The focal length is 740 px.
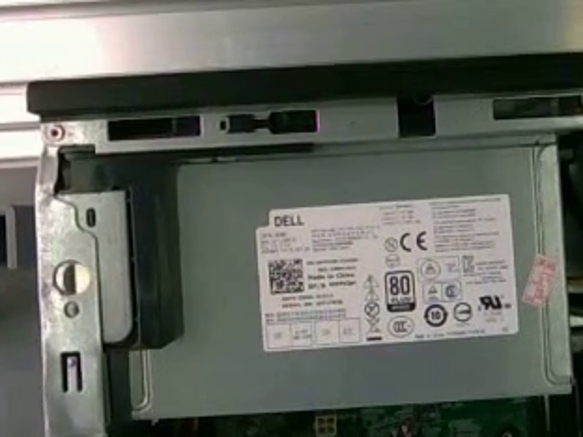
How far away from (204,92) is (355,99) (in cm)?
4.3

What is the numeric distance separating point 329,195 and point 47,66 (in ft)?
0.734

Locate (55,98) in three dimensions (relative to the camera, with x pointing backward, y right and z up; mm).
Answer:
(-211, -67, 34)

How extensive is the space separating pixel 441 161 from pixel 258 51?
18.4 cm

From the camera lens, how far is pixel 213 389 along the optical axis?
22.5 centimetres

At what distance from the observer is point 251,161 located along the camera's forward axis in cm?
22.3

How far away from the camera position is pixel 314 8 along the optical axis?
0.378 metres

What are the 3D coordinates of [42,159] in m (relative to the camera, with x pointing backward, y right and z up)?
(-0.217, -0.072, 0.017)

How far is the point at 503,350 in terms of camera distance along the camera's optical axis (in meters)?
0.222

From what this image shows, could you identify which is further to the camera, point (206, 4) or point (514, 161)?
point (206, 4)

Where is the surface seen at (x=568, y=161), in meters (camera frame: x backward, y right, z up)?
(-0.365, 0.141, 0.029)

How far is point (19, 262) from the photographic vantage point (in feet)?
1.129

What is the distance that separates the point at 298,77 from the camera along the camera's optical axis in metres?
0.211

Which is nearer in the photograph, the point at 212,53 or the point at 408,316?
the point at 408,316

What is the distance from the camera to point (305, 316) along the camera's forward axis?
22.4 cm

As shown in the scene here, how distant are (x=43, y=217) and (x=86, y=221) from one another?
12 millimetres

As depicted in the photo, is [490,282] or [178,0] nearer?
[490,282]

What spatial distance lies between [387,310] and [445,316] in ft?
0.058

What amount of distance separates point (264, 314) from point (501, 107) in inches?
3.67

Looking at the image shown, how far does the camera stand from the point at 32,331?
1.254 ft

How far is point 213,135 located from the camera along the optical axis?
0.702ft
